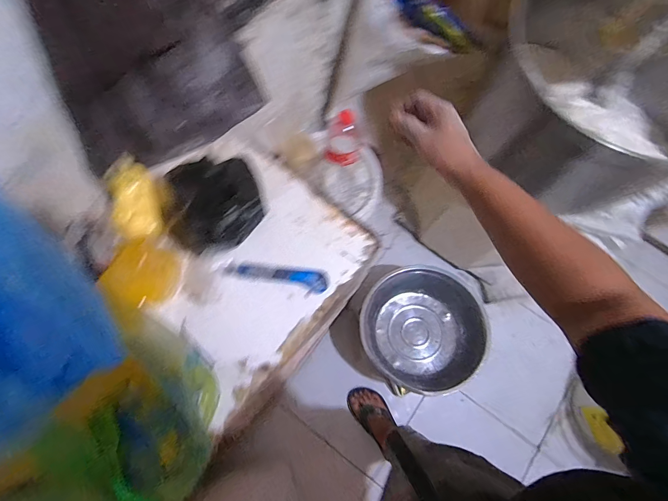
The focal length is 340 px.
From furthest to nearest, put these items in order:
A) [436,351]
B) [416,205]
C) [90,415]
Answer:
[416,205], [436,351], [90,415]

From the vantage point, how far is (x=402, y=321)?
3.802 ft

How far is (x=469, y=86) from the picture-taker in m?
0.848

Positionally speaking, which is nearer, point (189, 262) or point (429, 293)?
point (189, 262)

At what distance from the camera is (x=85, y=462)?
0.461 metres

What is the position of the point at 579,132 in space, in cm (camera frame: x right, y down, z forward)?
(41.4, -19.9, 57.6)

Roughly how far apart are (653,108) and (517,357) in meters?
0.825

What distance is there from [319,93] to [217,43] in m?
0.446

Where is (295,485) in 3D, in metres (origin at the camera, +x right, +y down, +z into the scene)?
(-0.120, 0.731, 1.064)

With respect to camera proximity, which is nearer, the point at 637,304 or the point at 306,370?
the point at 637,304

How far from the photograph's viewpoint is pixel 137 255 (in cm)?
52.4

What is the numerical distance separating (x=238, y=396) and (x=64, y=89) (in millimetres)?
466

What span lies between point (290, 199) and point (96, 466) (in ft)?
1.543

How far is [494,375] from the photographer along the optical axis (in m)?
1.229

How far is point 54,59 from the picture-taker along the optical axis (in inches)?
15.44

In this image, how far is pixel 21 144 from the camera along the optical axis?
41.4 cm

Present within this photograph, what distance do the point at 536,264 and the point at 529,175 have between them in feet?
1.883

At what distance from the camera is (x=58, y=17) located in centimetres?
37.0

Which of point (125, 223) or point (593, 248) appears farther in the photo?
point (125, 223)

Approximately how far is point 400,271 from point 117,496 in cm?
81.9

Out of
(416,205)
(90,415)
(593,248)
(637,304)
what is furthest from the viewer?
(416,205)

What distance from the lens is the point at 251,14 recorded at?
0.633 metres

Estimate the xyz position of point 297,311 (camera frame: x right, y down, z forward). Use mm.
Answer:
(-58, 98, 549)
